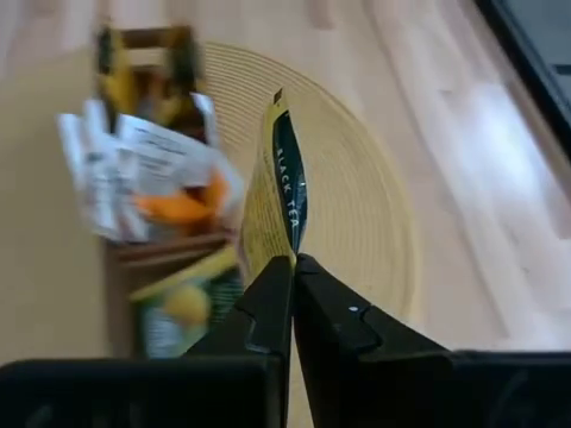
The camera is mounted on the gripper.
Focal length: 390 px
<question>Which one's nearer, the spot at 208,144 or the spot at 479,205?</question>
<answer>The spot at 208,144</answer>
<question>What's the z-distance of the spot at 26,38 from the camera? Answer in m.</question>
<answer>0.328 m</answer>
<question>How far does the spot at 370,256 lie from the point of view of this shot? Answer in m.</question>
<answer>0.283 m</answer>
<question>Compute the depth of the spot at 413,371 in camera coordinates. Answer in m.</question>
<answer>0.044 m</answer>
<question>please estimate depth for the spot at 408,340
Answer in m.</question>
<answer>0.064 m</answer>
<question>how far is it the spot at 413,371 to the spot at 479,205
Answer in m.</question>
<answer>0.313 m</answer>
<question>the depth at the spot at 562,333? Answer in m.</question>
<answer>0.283 m</answer>
